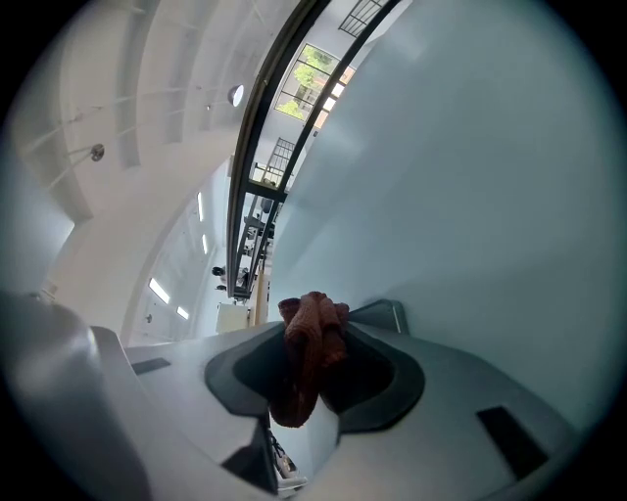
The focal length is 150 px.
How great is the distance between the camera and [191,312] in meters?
4.396

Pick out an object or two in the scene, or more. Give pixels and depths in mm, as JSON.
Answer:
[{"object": "cloth", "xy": [312, 347], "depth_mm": 71}]

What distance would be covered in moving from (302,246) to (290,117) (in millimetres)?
6932

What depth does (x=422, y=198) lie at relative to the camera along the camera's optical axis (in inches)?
3.55

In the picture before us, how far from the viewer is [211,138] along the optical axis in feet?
10.360

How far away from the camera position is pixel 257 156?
4299 mm

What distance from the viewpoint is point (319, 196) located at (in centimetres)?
27.0

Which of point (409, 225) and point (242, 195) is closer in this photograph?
point (409, 225)

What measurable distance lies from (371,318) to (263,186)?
0.717 meters

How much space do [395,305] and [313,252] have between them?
16.4 centimetres

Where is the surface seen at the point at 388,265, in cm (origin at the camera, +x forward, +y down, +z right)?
(10.8, 1.3, 5.8)

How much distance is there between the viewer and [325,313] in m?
0.092

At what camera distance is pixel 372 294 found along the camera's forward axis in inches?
4.44

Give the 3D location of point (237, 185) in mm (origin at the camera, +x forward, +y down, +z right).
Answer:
(613, -297, -361)

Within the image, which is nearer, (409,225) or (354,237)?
(409,225)

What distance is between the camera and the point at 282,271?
0.390 meters

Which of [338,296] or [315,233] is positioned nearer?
[338,296]

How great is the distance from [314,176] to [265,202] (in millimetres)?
3344
